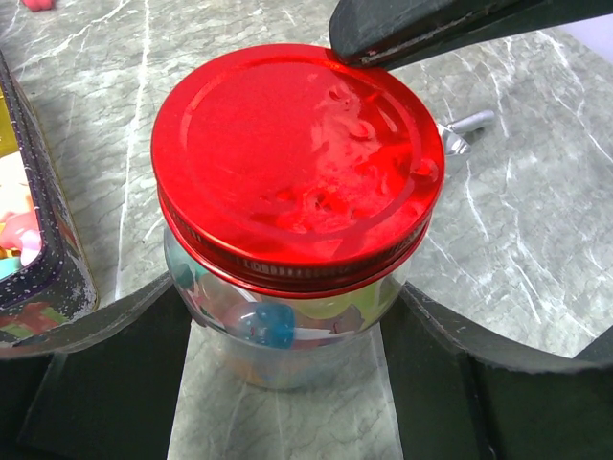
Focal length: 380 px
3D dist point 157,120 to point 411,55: 6.2 centimeters
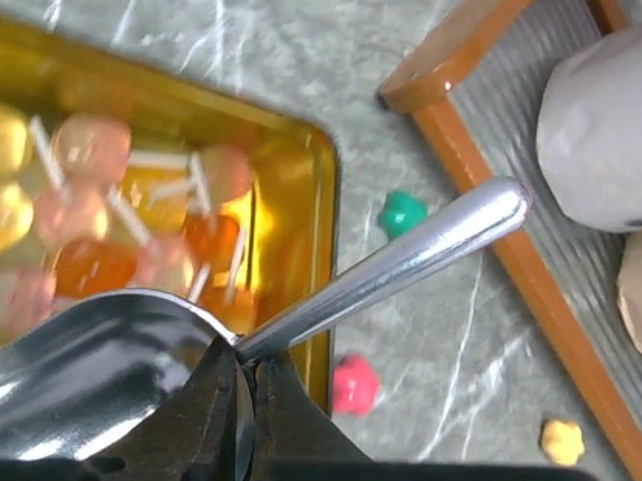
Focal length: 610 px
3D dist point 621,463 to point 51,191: 35.2 centimeters
